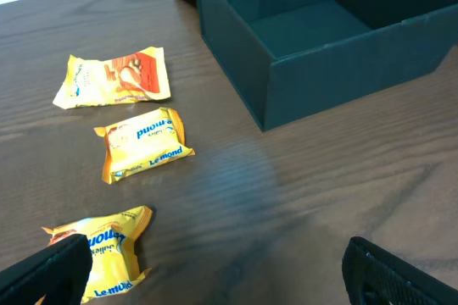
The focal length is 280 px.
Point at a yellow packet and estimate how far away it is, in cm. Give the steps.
Pixel: (125, 80)
Endpoints: (62, 83), (166, 72)
Size in the image = sqrt((166 - 62)^2 + (83 - 72)^2) = 105 px
True size ≈ 11.4 cm
Distance from the camera = focal length * true size / size in the image = 280 * 11.4 / 105 = 30.4 cm
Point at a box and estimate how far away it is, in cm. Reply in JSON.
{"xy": [309, 53], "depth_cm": 20.3}
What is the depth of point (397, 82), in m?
0.281
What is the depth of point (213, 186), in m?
0.232
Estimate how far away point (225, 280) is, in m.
0.189
